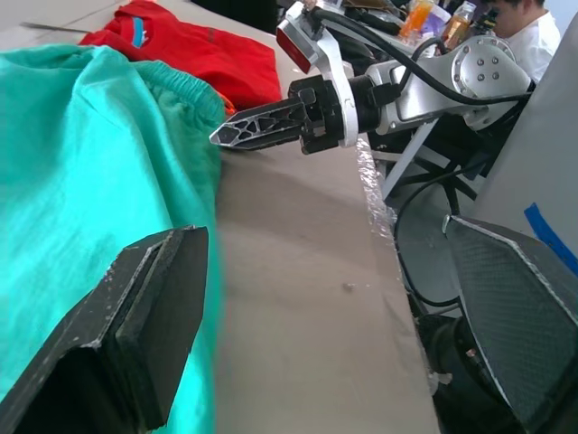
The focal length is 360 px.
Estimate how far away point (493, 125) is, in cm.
30.6
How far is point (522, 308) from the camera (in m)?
0.07
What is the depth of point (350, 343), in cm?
21.7
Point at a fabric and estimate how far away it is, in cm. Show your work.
Location: (215, 61)
Edge pixels: (114, 19), (279, 89)
Size in pixels = √((279 - 114)² + (89 - 19)²) = 179 px
True size ≈ 21.2 cm
Distance from the camera = focal length · true size / size in pixels = 360 · 21.2 / 179 = 42.6 cm
